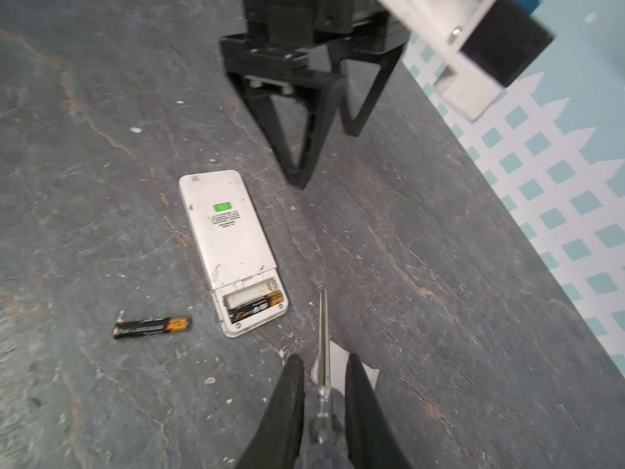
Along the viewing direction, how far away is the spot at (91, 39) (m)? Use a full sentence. In camera coordinates, the spot at (91, 39) has a depth of 0.285 meters.
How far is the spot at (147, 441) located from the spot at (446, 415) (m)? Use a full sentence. The estimated distance from the spot at (446, 415) to the spot at (147, 441) is 0.249 meters.
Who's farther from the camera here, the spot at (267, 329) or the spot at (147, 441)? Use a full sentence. In this photo, of the spot at (267, 329) and the spot at (147, 441), the more distant one is the spot at (267, 329).
